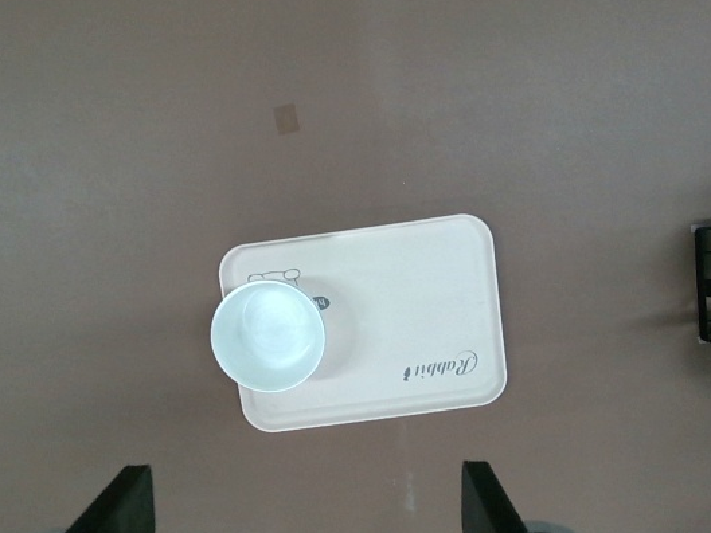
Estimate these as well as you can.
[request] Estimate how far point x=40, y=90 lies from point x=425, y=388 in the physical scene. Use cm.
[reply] Roughly 54 cm.
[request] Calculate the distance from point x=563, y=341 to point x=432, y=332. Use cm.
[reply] Roughly 15 cm.
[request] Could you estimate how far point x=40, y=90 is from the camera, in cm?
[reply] Roughly 56 cm.
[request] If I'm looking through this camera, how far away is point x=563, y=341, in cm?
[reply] Roughly 59 cm.
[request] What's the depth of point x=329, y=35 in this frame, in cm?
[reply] Roughly 56 cm.
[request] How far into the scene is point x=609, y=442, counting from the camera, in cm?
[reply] Roughly 61 cm.
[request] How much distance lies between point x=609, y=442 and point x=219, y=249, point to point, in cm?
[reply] Roughly 50 cm.
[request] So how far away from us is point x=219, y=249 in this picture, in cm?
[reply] Roughly 58 cm.
